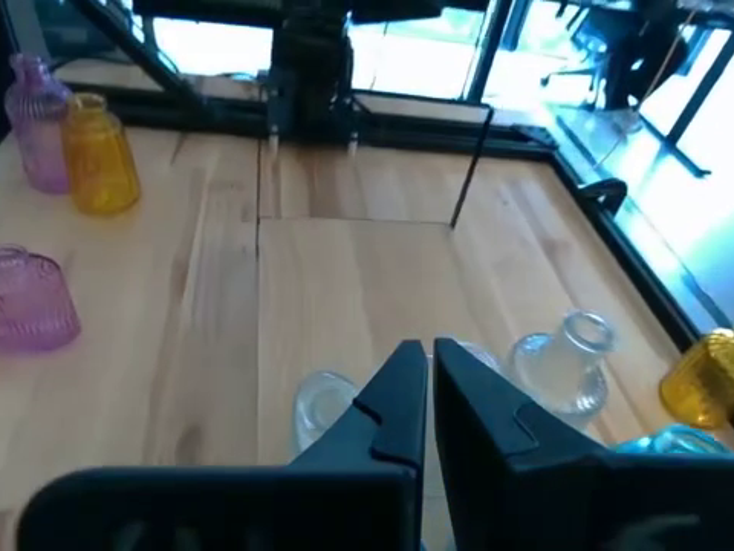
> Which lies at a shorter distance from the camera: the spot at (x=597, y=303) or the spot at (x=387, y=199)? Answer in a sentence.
Pretty sure it's the spot at (x=597, y=303).
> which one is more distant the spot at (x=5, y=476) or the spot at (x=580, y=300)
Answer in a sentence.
The more distant is the spot at (x=580, y=300).
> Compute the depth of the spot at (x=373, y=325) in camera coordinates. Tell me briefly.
0.408 meters from the camera.
